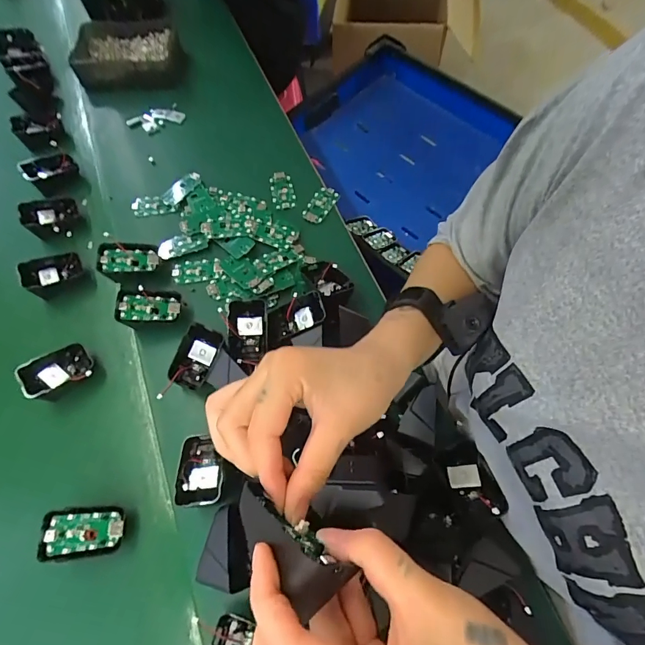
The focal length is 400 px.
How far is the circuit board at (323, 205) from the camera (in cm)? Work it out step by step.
Opposite edges: (332, 188), (309, 222)
Actual size ≈ 5.7 cm
Size in pixels = √((332 − 309)² + (222 − 188)²) = 41 px
Depth = focal length × actual size ÷ size in pixels = 400 × 5.7 ÷ 41 = 55.6 cm
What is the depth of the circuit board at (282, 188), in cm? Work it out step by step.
Opposite edges: (280, 171), (285, 210)
Actual size ≈ 5.5 cm
Size in pixels = √((285 − 280)² + (210 − 171)²) = 39 px
Depth = focal length × actual size ÷ size in pixels = 400 × 5.5 ÷ 39 = 56.4 cm
